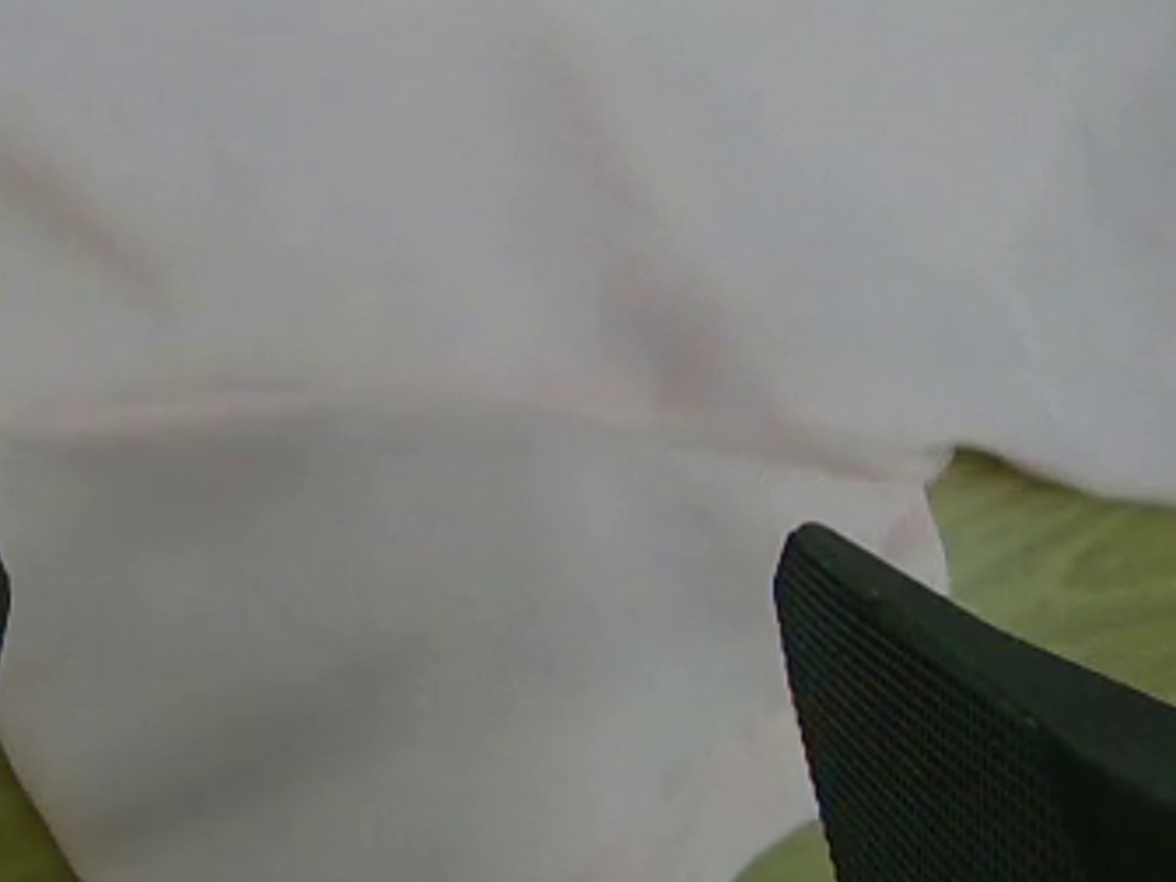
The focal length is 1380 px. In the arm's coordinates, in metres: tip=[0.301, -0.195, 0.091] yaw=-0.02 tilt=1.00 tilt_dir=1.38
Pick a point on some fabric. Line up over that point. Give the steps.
Fabric: pixel (442, 75)
Where the gripper would land: (280, 549)
Offset right in the image ≈ 0.026 m
Offset up in the image ≈ 0.080 m
Image right, in the arm's axes = (cos(yaw), sin(yaw)) = (cos(-0.02), sin(-0.02)) = (1.000, -0.020)
Image up, in the arm's axes = (-sin(yaw), cos(yaw)) = (0.020, 1.000)
Move = offset right * image right + offset up * image up = 0.026 * (1.000, -0.020) + 0.080 * (0.020, 1.000) = (0.028, 0.079) m
New position = tip + move = (0.301, -0.195) + (0.028, 0.079) = (0.329, -0.116) m
Distance to move = sqrt(0.028^2 + 0.079^2) = 0.084 m
Lined up to begin with (within 0.02 m)? 0.084 >= 0.02, so no
